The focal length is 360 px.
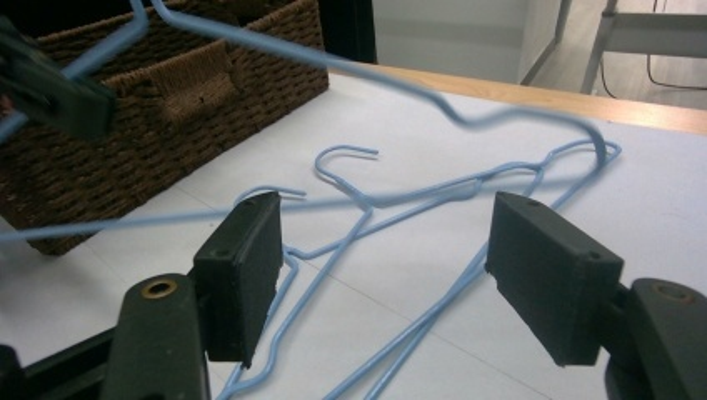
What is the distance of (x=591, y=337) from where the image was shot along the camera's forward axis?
0.071m

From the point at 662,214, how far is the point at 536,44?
180.2 cm

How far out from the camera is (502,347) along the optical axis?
20.1 cm

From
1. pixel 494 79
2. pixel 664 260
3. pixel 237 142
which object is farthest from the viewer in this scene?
pixel 494 79

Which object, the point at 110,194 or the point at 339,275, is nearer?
the point at 339,275

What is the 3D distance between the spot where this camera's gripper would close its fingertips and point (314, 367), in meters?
0.133

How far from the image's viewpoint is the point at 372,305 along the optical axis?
9.18 inches

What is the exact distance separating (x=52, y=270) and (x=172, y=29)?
16.54 inches

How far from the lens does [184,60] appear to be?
33.4 cm

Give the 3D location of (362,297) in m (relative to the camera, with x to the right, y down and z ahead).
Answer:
(0.006, 0.065, 0.239)

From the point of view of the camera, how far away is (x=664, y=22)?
1229 mm

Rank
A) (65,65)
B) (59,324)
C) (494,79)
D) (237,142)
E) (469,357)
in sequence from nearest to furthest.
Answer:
(469,357), (59,324), (237,142), (65,65), (494,79)

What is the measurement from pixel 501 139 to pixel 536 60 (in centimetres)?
178.8

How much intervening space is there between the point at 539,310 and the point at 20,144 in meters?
0.346

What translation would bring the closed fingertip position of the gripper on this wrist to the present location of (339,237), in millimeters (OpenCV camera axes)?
(-19, 23, 171)

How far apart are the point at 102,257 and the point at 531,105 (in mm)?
477

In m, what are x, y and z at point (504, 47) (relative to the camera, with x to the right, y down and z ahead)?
(0.670, -0.672, 1.595)

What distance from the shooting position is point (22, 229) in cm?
28.3

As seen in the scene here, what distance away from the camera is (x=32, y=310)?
26.6 centimetres

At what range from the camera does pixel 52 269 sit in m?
0.297

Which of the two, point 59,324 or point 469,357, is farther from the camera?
point 59,324

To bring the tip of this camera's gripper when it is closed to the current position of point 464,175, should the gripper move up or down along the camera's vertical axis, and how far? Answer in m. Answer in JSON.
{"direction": "up", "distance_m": 0.027}

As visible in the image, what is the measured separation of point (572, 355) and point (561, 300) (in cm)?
1.1

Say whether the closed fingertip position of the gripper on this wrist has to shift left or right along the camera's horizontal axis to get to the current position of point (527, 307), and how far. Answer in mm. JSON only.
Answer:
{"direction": "right", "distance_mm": 33}

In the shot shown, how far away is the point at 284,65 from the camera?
0.433 m

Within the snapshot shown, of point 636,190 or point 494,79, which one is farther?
point 494,79

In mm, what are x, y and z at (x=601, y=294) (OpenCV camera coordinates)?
(47, 18, 69)
